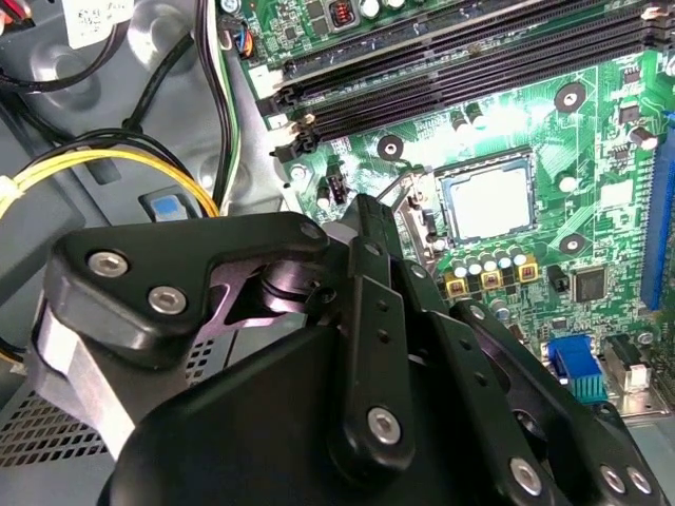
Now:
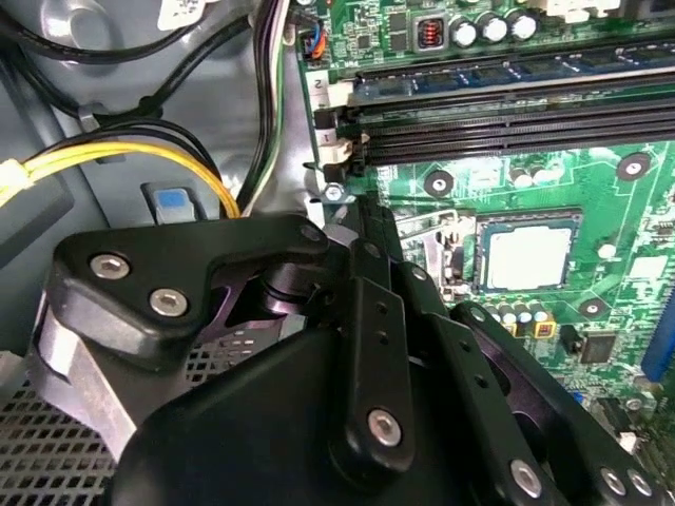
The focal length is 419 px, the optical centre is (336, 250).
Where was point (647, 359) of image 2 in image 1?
[643, 289]
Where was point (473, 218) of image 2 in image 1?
[430, 175]
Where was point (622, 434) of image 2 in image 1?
[632, 367]
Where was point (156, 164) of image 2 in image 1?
[147, 177]
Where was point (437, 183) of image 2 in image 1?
[388, 148]
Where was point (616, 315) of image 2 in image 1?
[599, 248]
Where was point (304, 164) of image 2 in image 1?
[270, 154]
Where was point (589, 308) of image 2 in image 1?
[569, 245]
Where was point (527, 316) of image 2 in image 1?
[507, 261]
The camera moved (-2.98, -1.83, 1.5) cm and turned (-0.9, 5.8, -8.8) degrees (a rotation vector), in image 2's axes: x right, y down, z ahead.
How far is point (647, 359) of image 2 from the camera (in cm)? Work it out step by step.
In image 1: (643, 289)
Lens distortion: small
Corrected for the turn = (643, 289) rotated by (0.9, -5.8, 8.8) degrees = (574, 320)
Parallax in x = 574 − 647 = -73 px
Pixels from centre = 574 − 336 = 238 px
Depth = (focal length × move right − pixels from centre × move ahead) / parallax = (419 × (-2.98) − 238 × 1.5) / (-73) = (-1248.62 − 357) / (-73) = -1605.62 / (-73) = 22.0 cm
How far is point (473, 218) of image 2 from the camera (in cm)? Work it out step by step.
In image 1: (430, 175)
Lens distortion: small
Corrected for the turn = (430, 175) rotated by (0.9, -5.8, 8.8) degrees = (397, 181)
Parallax in x = 397 − 473 = -76 px
Pixels from centre = 397 − 336 = 61 px
Depth = (focal length × move right − pixels from centre × move ahead) / parallax = (419 × (-2.98) − 61 × 1.5) / (-76) = (-1248.62 − 91.5) / (-76) = -1340.12 / (-76) = 17.6 cm
